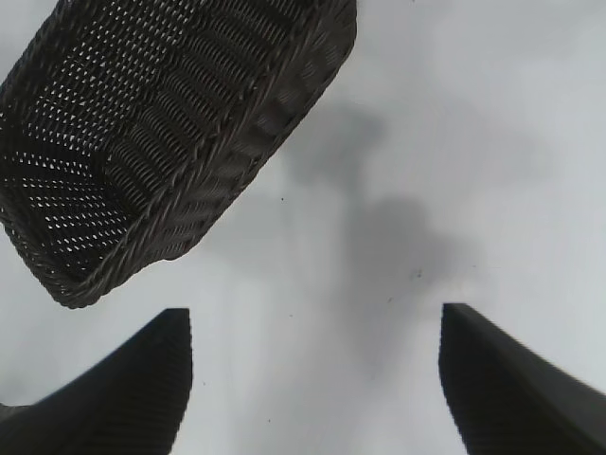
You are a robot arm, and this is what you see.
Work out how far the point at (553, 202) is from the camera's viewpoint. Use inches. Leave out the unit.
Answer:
11.0
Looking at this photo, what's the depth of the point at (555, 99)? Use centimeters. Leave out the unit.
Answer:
29.1
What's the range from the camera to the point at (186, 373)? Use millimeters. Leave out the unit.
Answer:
116
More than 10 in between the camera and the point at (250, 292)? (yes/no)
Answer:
Yes
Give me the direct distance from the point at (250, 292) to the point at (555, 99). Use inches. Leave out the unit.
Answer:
9.1
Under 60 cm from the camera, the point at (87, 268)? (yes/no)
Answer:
Yes
